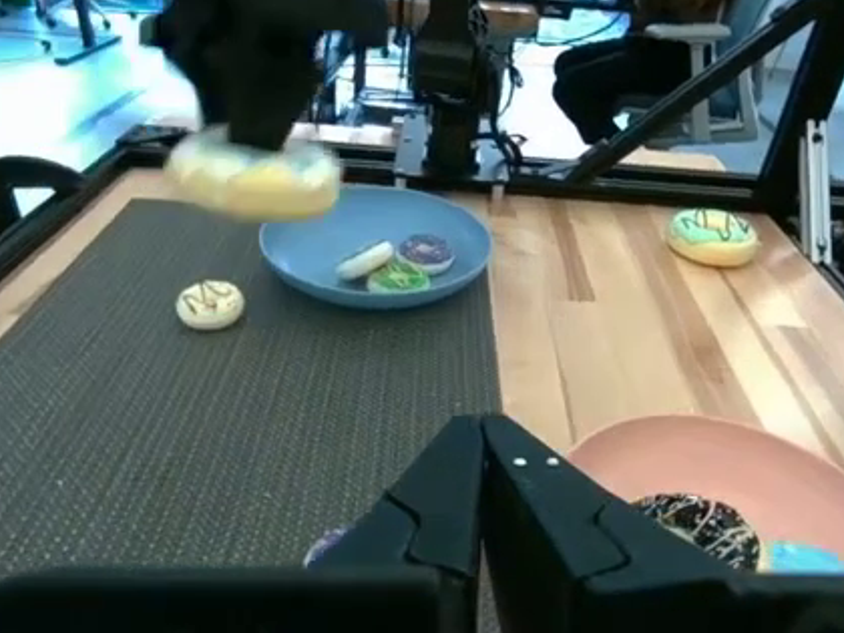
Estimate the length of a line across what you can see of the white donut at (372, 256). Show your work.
True size ≈ 5.0 cm
Edges: (339, 275), (393, 248)
Apparent size = √((393 - 339)² + (275 - 248)²) = 60 px
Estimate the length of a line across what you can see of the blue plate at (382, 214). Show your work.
True size ≈ 19.9 cm
Edges: (262, 247), (489, 247)
Apparent size = 489 - 262 = 227 px
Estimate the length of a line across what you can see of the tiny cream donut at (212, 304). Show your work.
True size ≈ 5.0 cm
Edges: (175, 306), (244, 306)
Apparent size = 244 - 175 = 69 px
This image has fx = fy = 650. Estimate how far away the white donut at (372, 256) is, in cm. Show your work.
Distance = focal length · true size / apparent size = 650 · 5.0 / 60 = 54.2 cm
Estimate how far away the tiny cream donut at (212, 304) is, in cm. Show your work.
Distance = focal length · true size / apparent size = 650 · 5.0 / 69 = 47.1 cm
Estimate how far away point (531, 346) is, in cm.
50.1
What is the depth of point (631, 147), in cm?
71.9
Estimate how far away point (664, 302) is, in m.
0.57
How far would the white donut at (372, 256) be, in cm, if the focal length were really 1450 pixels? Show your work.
Distance = focal length · true size / apparent size = 1450 · 5.0 / 60 = 120.8 cm
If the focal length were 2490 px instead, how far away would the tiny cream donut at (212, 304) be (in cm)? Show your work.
Distance = focal length · true size / apparent size = 2490 · 5.0 / 69 = 180.4 cm
